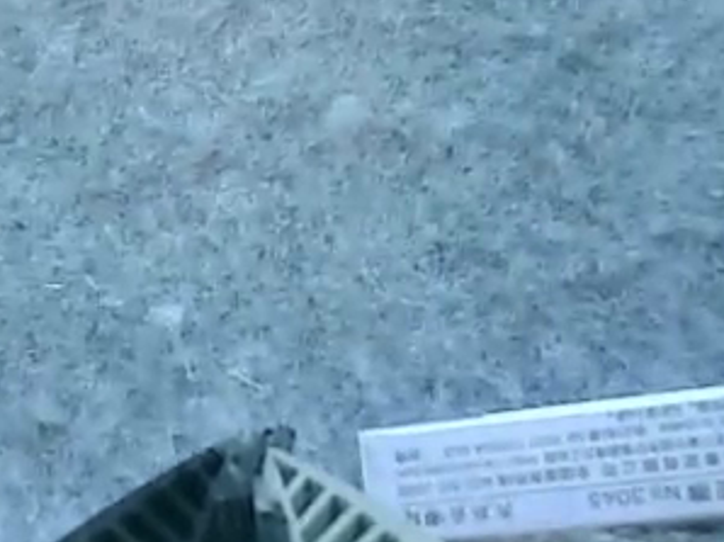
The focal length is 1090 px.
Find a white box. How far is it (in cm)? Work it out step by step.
Location: (618, 458)
Endpoints: (607, 401), (621, 526)
Size in pixels = √((621 - 607)² + (526 - 401)²) = 126 px
Real size ≈ 1.5 cm
Distance = focal length × real size / size in pixels = 1090 × 1.5 / 126 = 13.0 cm
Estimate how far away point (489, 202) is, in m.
0.16
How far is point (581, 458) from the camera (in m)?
0.14
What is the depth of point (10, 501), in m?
0.17
